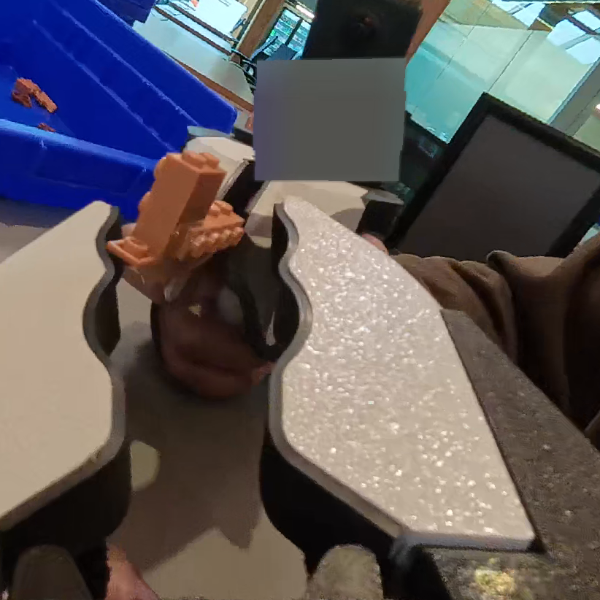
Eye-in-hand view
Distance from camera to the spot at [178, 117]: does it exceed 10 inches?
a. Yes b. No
a
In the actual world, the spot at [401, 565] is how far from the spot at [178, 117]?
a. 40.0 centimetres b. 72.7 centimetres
a
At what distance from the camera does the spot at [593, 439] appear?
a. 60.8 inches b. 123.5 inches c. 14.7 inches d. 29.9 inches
c
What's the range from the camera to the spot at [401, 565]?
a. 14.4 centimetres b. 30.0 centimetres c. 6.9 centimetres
c
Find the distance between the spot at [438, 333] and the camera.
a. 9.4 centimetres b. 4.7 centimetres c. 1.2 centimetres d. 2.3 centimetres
a
